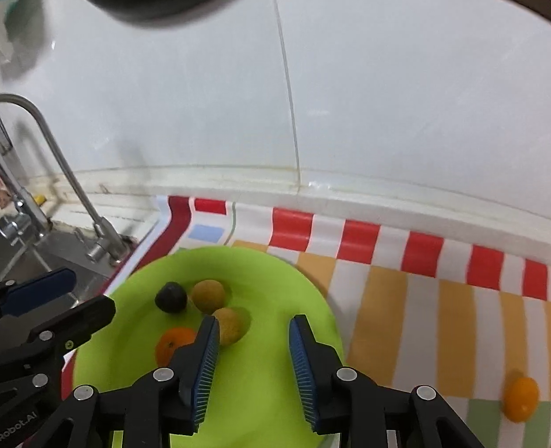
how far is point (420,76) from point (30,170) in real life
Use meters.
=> 0.731
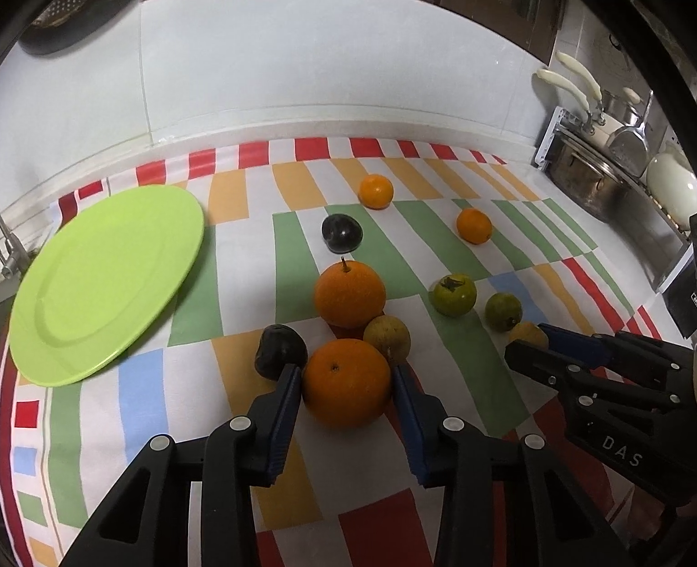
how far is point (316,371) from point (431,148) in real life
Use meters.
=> 0.393
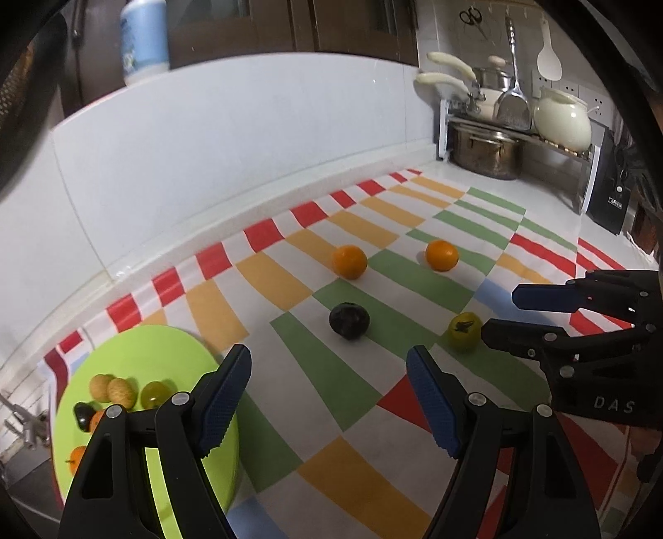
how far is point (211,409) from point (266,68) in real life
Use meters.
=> 0.352
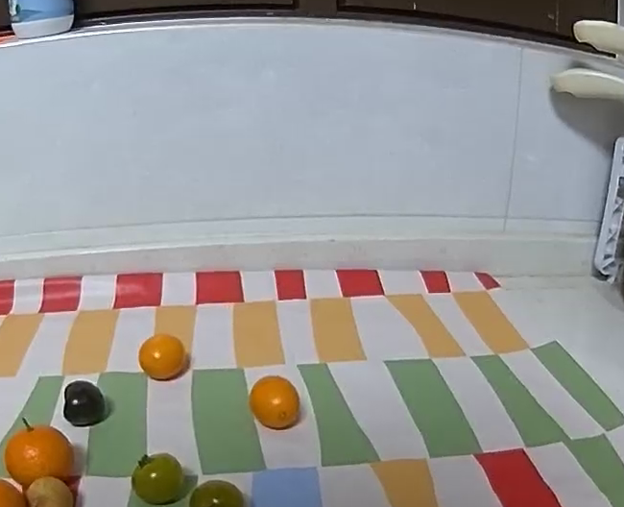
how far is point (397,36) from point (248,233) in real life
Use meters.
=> 0.238
